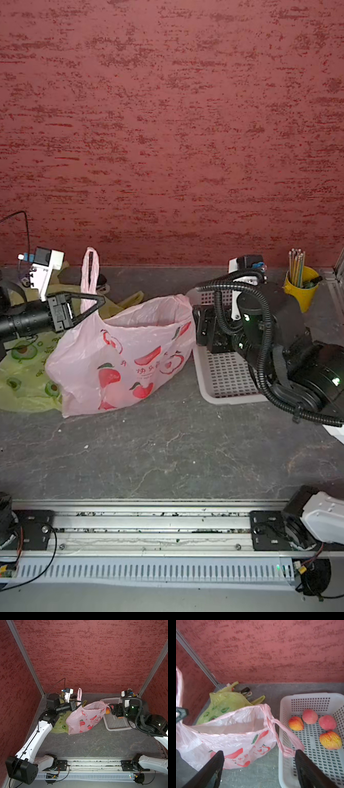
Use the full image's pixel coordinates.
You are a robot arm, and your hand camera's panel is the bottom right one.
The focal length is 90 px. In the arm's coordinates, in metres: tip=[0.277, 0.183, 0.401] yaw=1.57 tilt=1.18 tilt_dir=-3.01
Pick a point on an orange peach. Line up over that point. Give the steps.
Orange peach: pixel (296, 723)
Spot straight below the gripper: (286, 777)
Error right in the image ~ 0.075 m
Error up in the image ~ 0.179 m
Image right, in the arm's axes = (cos(yaw), sin(yaw)) = (cos(1.57), sin(1.57)) = (0.001, 1.000)
Image up, in the arm's axes = (-sin(yaw), cos(yaw)) = (-1.000, 0.001)
Move = error right * image right + error up * image up = 0.075 * (0.001, 1.000) + 0.179 * (-1.000, 0.001) = (-0.179, 0.075) m
Goal = tip + move = (0.277, 0.183) + (-0.179, 0.075) = (0.098, 0.258) m
Length of the move = sqrt((-0.179)**2 + 0.075**2) = 0.194 m
Lined up before moving (within 0.02 m)? 0.194 >= 0.02, so no
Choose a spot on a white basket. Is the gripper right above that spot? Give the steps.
White basket: pixel (314, 695)
Spot straight below the gripper: (286, 777)
Error right in the image ~ 0.177 m
Error up in the image ~ 0.277 m
Image right, in the arm's axes = (cos(yaw), sin(yaw)) = (cos(1.57), sin(1.57)) = (0.001, 1.000)
Image up, in the arm's axes = (-sin(yaw), cos(yaw)) = (-1.000, 0.001)
Move = error right * image right + error up * image up = 0.177 * (0.001, 1.000) + 0.277 * (-1.000, 0.001) = (-0.277, 0.177) m
Goal = tip + move = (0.277, 0.183) + (-0.277, 0.177) = (0.000, 0.360) m
Length of the move = sqrt((-0.277)**2 + 0.177**2) = 0.329 m
Lined up (within 0.02 m)? 0.329 >= 0.02, so no
